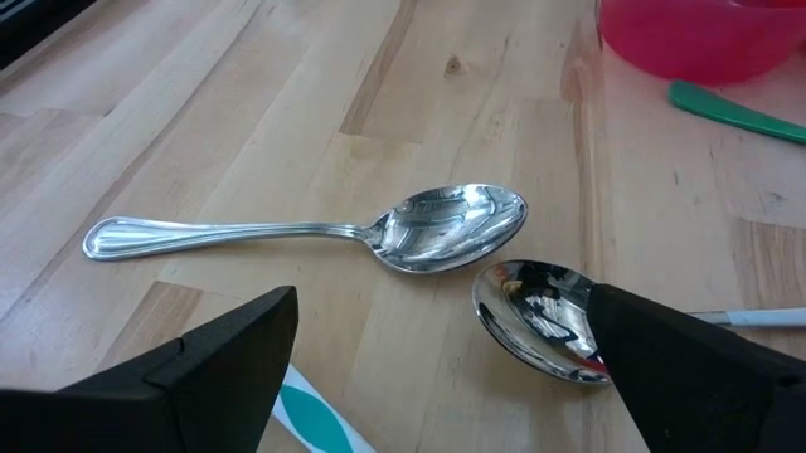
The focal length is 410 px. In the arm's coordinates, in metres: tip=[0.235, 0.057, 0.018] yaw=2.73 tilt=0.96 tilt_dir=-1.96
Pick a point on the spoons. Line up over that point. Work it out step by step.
Spoons: pixel (435, 229)
Where the gripper would land: (440, 352)
Offset right in the image ≈ 0.000 m
Offset up in the image ≈ 0.042 m
Image right, in the arm's axes = (cos(yaw), sin(yaw)) = (cos(2.73), sin(2.73)) = (-0.916, 0.400)
Image up, in the arm's axes = (-sin(yaw), cos(yaw)) = (-0.400, -0.916)
Move = offset right × image right + offset up × image up = 0.000 × (-0.916, 0.400) + 0.042 × (-0.400, -0.916) = (-0.017, -0.038) m
New position = tip + move = (0.235, 0.057) + (-0.017, -0.038) = (0.218, 0.019) m
Length of the move = √((-0.017)² + (-0.038)²) = 0.042 m
Lined up before the move (within 0.02 m)? 0.042 ≥ 0.02, so no
